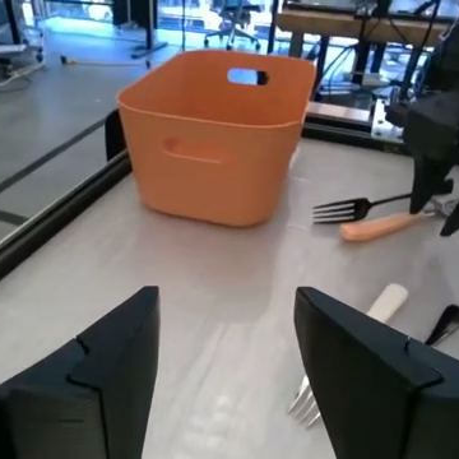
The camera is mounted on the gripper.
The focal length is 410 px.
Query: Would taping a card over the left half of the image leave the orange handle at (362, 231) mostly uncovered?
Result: yes
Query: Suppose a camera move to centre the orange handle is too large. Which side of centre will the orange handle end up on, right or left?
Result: left
